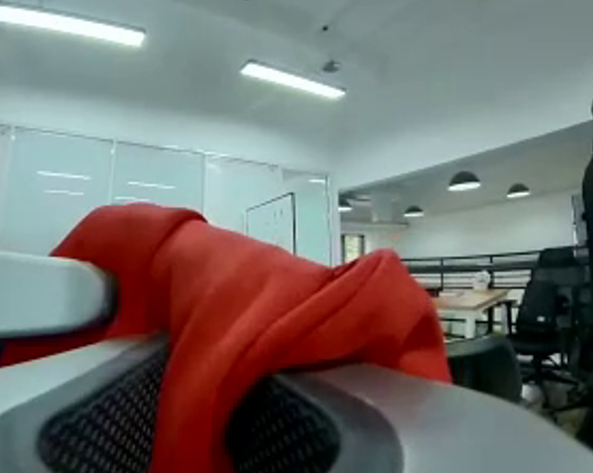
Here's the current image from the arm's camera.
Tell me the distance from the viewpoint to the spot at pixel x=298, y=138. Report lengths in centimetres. Looks like 486.5 centimetres.
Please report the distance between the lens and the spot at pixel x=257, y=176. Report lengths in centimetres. 433.0 centimetres.
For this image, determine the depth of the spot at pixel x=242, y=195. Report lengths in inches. Somewhere near 164.4 inches.
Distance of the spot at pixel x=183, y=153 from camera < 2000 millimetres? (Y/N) N.
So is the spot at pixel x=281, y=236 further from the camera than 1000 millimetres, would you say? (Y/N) Y.
